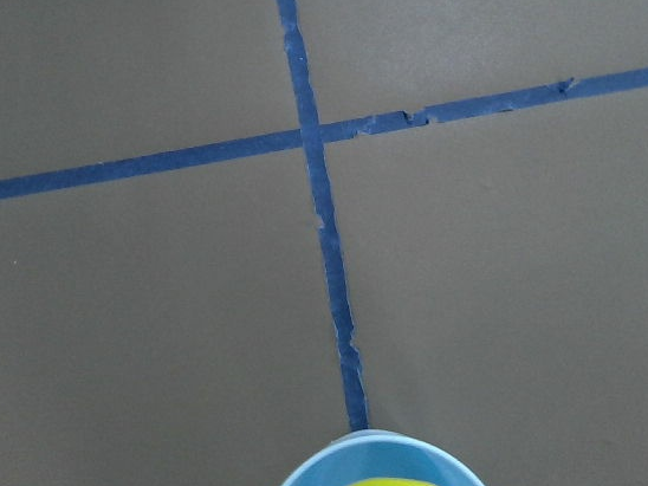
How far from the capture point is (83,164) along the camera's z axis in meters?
0.276

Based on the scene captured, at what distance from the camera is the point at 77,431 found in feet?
0.832

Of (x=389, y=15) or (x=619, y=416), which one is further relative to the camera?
(x=389, y=15)

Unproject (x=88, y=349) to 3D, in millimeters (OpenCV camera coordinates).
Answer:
(-110, 50, 260)

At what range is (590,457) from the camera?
9.40 inches

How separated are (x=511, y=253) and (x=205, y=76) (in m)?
0.177

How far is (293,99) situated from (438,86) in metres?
0.073

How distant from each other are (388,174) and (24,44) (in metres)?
0.203

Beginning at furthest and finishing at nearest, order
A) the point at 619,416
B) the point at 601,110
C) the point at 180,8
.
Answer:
the point at 180,8 > the point at 601,110 > the point at 619,416

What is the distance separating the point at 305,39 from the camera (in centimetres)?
28.1

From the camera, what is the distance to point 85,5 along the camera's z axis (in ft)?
0.957

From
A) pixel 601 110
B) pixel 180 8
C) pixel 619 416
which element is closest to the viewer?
pixel 619 416

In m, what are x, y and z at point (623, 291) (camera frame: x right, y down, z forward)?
(0.139, 0.023, 0.250)

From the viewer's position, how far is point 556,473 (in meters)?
0.238

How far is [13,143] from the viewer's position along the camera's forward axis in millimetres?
280

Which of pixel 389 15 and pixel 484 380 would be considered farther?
pixel 389 15

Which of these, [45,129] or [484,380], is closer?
[484,380]

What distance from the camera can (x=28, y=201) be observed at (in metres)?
0.274

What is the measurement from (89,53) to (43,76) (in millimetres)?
26

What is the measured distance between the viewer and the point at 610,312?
0.817 ft

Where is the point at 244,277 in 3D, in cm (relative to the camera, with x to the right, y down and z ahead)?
(-3.8, 1.6, 26.2)

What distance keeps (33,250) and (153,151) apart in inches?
2.92

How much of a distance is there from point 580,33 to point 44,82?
277 mm
